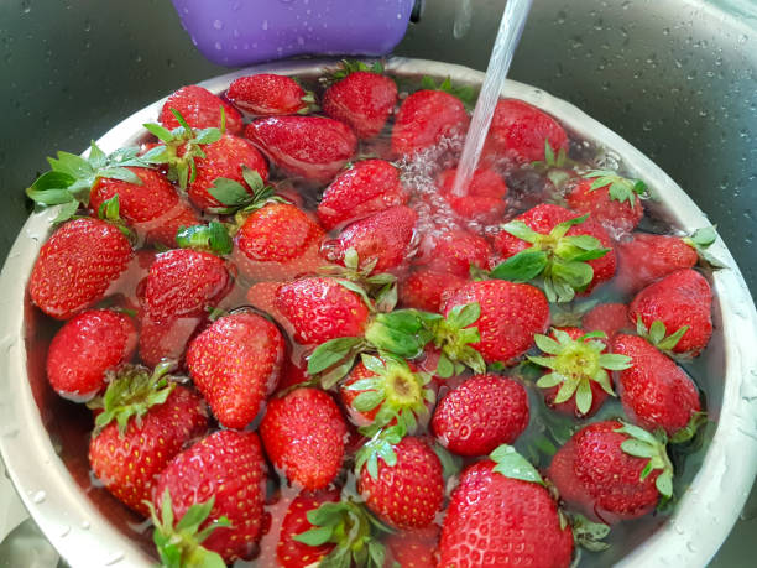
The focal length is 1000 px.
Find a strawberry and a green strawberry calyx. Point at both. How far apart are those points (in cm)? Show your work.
Strawberry: pixel (141, 431), depth ≈ 30.9 cm
Green strawberry calyx: pixel (82, 177), depth ≈ 36.3 cm
Offset across the image ≈ 9.0 cm
Depth offset = 36.3 − 30.9 = 5.4 cm
Distance = √(offset across the image² + depth offset²) = √(9.0² + 5.4²) = 10.5 cm
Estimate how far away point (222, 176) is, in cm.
37.2
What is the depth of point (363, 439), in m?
0.317
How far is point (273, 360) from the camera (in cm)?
32.7
